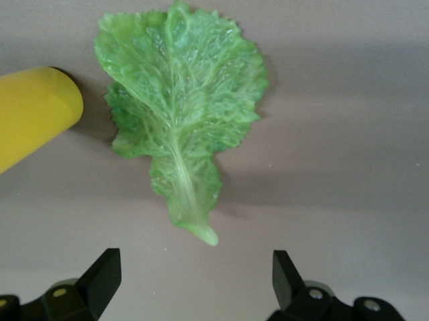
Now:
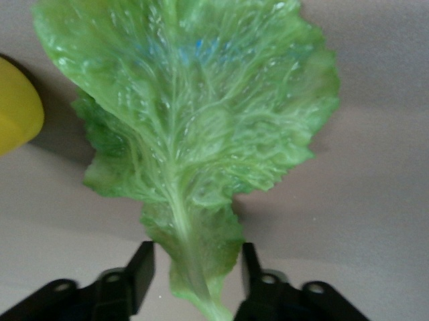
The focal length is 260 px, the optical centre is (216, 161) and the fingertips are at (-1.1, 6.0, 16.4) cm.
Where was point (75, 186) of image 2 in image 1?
[102, 159]
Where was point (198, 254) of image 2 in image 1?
[192, 193]
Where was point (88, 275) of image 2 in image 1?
[109, 237]
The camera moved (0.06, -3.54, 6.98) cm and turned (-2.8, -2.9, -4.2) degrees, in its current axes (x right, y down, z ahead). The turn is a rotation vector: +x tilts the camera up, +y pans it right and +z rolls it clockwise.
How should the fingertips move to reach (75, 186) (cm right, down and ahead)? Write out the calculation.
Match in image 1: (102, 159)
Lens distortion: small
Without the rotation = (102, 159) rotated by (2.8, 2.9, 4.2) degrees = (118, 139)
Disparity in y = 139 - 186 = -47 px
Pixels from centre = 139 - 161 = -22 px
Depth = (focal length * move down - pixels from centre * move ahead) / disparity = (260 * (-3.54) - (-22) * 6.98) / (-47) = (-920.4 - (-153.56)) / (-47) = -766.84 / (-47) = 16.3 cm
Right of the camera = (x - centre x) * depth / focal length = (75 - 216) * 16.3 / 260 = -8.8 cm
Down from the camera = (y - centre y) * depth / focal length = (186 - 161) * 16.3 / 260 = 1.6 cm
From the fingertips = (right, down, depth) - fingertips = (-8.8, 1.6, 16.3) - (-1.1, 6.0, 16.4) = (-7.7, -4.4, -0.1) cm
Would closing now pinch that exact spot? no
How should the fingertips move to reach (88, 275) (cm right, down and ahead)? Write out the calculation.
Match in image 1: (109, 237)
Lens distortion: small
Without the rotation = (109, 237) rotated by (2.8, 2.9, 4.2) degrees = (121, 215)
Disparity in y = 215 - 275 = -60 px
Pixels from centre = 215 - 161 = 54 px
Depth = (focal length * move down - pixels from centre * move ahead) / disparity = (260 * (-3.54) - 54 * 6.98) / (-60) = (-920.4 - 376.92) / (-60) = -1297.32 / (-60) = 21.6 cm
Right of the camera ≈ -10.8 cm
Down from the camera ≈ 9.7 cm
From the fingertips = (right, down, depth) - fingertips = (-10.8, 9.7, 21.6) - (-1.1, 6.0, 16.4) = (-9.7, 3.7, 5.2) cm
Would closing now pinch that exact spot? no
